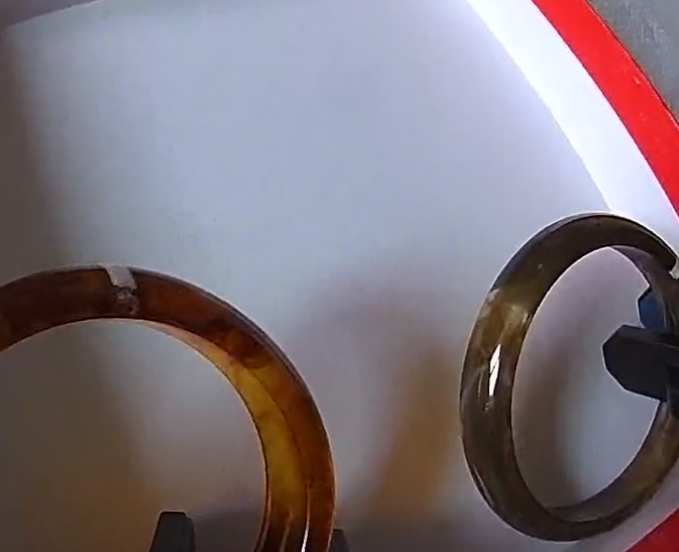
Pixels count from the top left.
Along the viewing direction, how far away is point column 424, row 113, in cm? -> I'd estimate 18.4 centimetres.
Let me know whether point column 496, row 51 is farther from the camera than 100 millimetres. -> yes
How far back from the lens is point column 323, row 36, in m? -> Its depth is about 0.191 metres.
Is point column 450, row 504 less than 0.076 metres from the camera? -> no
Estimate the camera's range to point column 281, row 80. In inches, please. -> 7.0 inches.
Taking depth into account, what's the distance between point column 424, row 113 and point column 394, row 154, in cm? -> approx 2.2 centimetres
